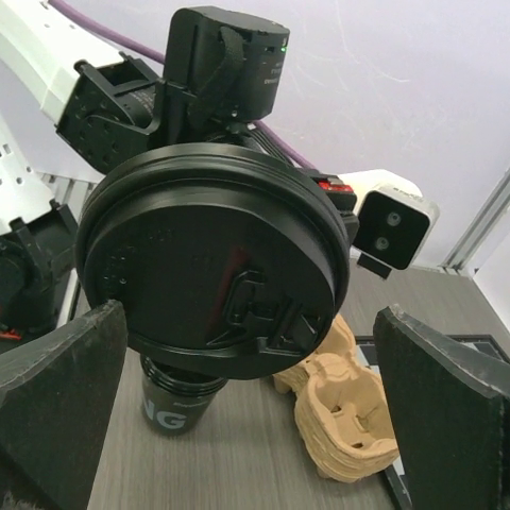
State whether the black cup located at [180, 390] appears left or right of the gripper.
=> left
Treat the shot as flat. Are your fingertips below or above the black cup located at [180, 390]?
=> above
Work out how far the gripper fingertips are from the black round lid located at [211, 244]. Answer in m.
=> 0.033 metres
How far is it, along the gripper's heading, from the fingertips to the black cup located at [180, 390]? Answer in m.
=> 0.088 metres
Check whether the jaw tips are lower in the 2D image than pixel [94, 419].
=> no
